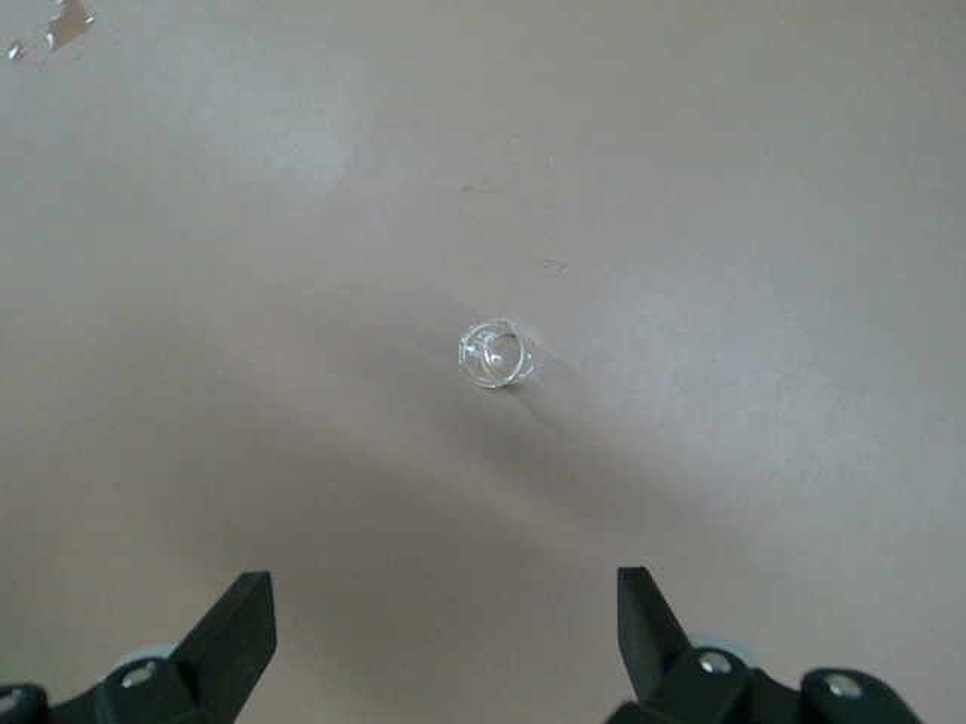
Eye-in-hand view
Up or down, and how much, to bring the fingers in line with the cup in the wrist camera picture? Up by 3.0 cm
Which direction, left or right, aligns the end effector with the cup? Right
